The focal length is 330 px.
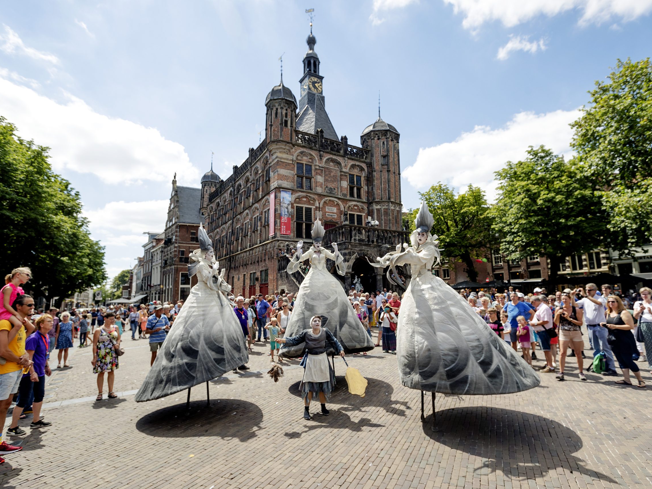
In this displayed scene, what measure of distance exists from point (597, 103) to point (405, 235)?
14.3 meters

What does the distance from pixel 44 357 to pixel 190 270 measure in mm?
2756

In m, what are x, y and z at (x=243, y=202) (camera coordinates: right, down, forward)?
(-8.12, -4.13, 33.32)

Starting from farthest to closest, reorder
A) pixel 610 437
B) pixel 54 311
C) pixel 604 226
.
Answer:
pixel 604 226 → pixel 54 311 → pixel 610 437

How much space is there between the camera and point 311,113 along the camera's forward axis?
3269 centimetres

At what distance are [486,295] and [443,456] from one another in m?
8.08

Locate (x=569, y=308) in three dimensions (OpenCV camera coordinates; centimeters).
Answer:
(501, 132, 670)

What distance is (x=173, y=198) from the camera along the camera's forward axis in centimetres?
5408

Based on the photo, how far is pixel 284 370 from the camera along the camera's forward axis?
28.8 feet

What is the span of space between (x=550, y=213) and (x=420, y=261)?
2298 centimetres

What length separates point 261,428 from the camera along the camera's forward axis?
16.6ft

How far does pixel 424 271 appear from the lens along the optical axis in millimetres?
5360

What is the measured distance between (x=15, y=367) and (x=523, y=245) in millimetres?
27753

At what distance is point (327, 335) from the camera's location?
581cm

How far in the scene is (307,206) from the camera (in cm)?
2681

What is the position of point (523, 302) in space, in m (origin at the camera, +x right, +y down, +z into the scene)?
(5.39, 1.59, 8.94)

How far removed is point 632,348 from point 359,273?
751 inches

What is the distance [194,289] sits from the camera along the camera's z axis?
648 cm

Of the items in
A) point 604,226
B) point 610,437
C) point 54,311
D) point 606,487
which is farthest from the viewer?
point 604,226

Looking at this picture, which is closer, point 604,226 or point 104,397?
point 104,397

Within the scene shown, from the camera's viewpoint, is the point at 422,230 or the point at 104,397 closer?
the point at 422,230

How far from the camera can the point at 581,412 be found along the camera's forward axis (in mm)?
5120
